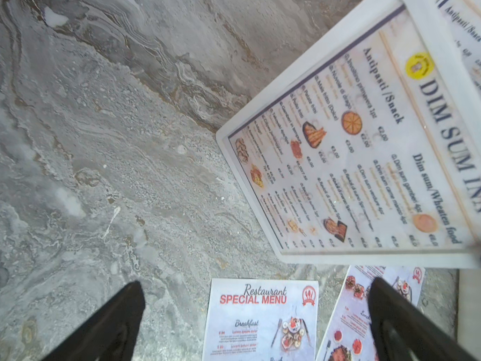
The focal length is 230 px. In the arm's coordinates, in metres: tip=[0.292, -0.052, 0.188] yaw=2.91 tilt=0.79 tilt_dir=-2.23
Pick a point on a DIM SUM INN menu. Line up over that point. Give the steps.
DIM SUM INN menu: at (360, 144)
Spot straight below the gripper: (193, 243)
Error right in the picture ≈ 0.095 m
Error up in the picture ≈ 0.073 m
Picture right, in the arm's axes = (cos(yaw), sin(yaw)) = (cos(2.91), sin(2.91)) = (-0.973, 0.230)
Picture up, in the arm's axes = (-sin(yaw), cos(yaw)) = (-0.230, -0.973)
Move = error right × picture right + error up × picture up = 0.095 × (-0.973, 0.230) + 0.073 × (-0.230, -0.973) = (-0.109, -0.049) m
Goal = tip + move = (0.292, -0.052) + (-0.109, -0.049) = (0.183, -0.101) m
Length of the move = √((-0.109)² + (-0.049)²) = 0.120 m
Lined up already (within 0.02 m)? 0.120 ≥ 0.02, so no
